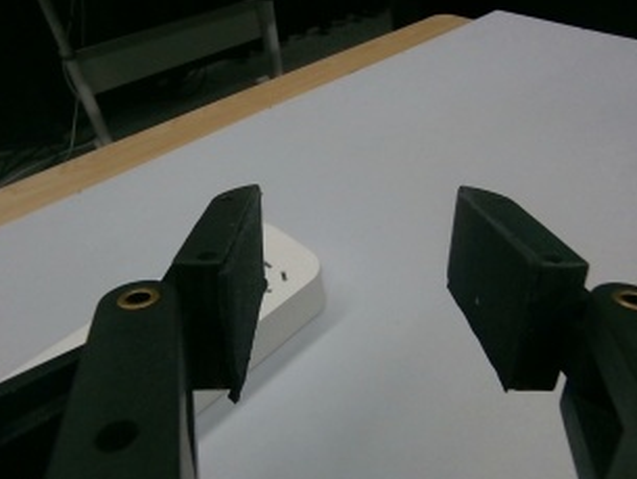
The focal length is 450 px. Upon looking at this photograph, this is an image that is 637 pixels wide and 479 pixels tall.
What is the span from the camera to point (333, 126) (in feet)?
1.45

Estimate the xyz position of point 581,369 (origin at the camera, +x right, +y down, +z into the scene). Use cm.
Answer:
(4.5, 2.2, 7.6)

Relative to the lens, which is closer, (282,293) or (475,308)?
(475,308)

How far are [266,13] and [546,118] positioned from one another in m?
1.53

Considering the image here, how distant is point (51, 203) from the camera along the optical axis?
40.7cm

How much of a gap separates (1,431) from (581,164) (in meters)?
0.40

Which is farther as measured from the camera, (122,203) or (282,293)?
(122,203)

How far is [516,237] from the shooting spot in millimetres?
83

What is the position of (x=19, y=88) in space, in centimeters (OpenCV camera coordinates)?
(-95.8, -48.2, 146.4)

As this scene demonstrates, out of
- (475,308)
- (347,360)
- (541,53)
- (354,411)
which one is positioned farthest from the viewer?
(541,53)

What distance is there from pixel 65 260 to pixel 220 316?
0.974 feet

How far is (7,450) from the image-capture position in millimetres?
64

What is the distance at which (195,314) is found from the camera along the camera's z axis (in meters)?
0.08

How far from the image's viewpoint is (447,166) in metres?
0.38

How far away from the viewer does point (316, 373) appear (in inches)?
9.61

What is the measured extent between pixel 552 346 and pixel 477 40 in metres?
0.59

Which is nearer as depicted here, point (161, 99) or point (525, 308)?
point (525, 308)

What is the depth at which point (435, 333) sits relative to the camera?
25.6 centimetres

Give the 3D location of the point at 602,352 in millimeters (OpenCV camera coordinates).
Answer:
(43, 17, 67)

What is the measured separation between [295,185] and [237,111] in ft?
0.60

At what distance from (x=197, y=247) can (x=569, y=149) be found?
1.262 ft

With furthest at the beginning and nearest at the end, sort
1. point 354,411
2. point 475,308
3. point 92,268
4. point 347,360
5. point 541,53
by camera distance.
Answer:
point 541,53
point 92,268
point 347,360
point 354,411
point 475,308

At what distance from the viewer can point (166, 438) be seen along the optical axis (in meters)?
0.05
